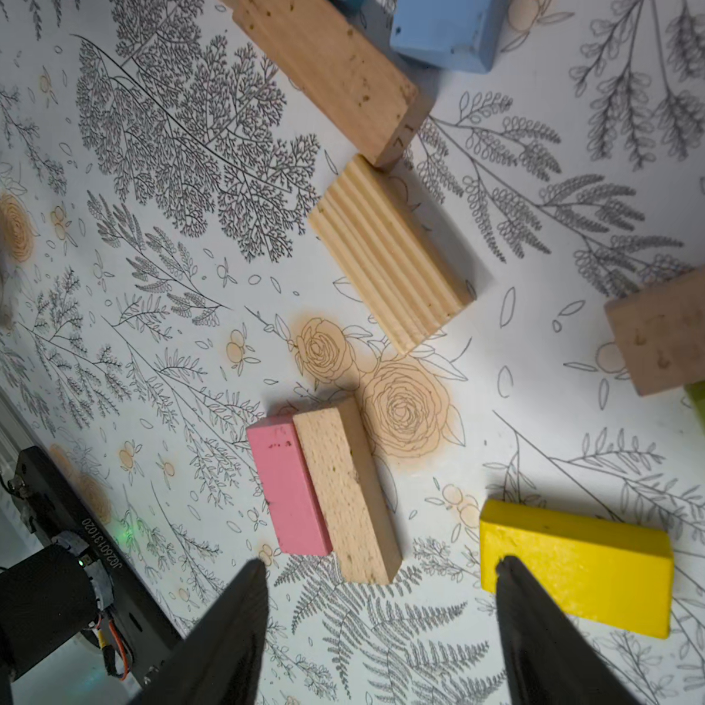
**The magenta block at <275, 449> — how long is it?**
6.4 cm.

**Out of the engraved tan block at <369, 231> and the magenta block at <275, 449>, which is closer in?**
The engraved tan block.

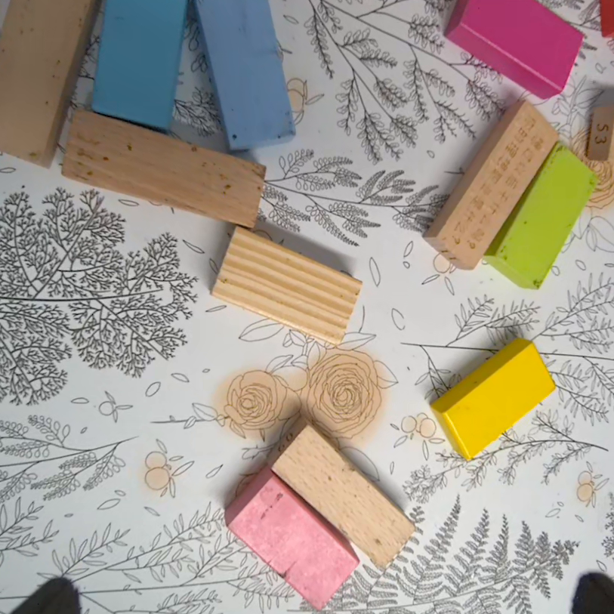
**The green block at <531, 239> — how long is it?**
6.3 cm.

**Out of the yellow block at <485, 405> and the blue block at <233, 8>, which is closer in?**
The blue block.

